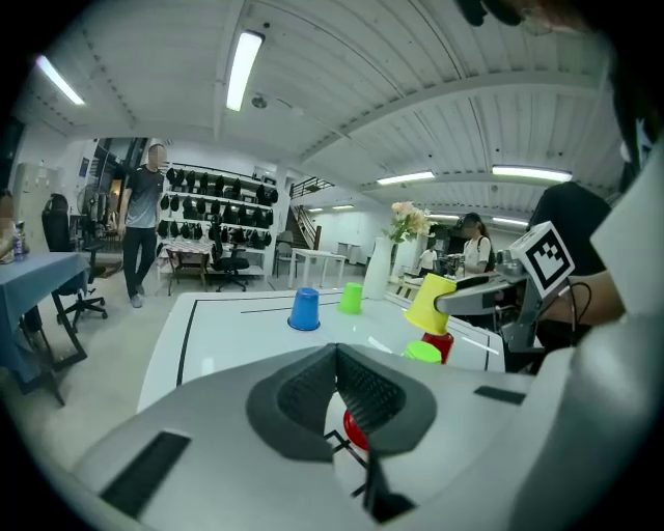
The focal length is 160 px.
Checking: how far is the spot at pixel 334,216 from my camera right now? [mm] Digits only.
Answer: 5283
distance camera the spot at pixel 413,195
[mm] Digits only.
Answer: 4045
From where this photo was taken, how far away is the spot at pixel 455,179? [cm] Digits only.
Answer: 243.9
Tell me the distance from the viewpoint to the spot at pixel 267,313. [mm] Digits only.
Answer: 345
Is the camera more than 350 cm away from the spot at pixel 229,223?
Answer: No
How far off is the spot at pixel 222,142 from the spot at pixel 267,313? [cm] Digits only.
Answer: 397.9
